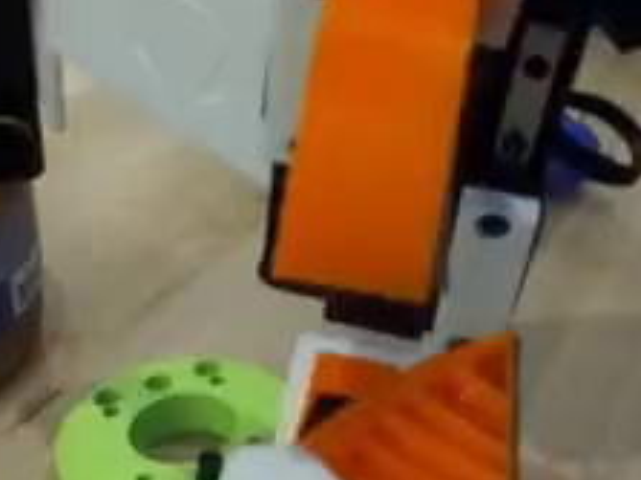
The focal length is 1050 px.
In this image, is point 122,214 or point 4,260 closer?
point 4,260

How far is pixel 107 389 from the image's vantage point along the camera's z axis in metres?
0.415

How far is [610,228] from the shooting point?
0.549 metres

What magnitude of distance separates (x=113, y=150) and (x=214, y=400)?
26.1 centimetres

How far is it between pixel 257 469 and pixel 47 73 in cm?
20.1

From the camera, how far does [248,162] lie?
274 mm

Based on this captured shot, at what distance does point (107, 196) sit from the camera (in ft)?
1.923

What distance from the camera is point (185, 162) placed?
617 millimetres

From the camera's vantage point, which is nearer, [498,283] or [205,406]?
[498,283]

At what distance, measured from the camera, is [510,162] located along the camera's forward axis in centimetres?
24.4

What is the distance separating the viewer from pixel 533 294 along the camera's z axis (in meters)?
0.497

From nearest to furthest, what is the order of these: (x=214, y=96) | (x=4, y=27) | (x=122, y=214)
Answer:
(x=214, y=96) < (x=4, y=27) < (x=122, y=214)

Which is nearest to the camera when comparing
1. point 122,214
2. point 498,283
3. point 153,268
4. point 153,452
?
point 498,283

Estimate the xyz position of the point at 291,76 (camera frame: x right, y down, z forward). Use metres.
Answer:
(-0.005, -0.034, 0.226)

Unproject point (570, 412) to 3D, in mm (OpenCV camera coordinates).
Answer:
(104, 72, 424)

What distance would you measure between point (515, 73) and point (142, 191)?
382mm

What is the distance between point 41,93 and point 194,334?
174 millimetres

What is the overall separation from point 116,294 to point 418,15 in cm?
37.1

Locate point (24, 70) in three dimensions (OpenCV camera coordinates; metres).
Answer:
(-0.082, -0.047, 0.319)

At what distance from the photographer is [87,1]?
291 millimetres

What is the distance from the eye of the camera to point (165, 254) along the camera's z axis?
0.534m

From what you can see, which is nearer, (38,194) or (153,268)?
(153,268)

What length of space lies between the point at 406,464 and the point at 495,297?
9.9 centimetres
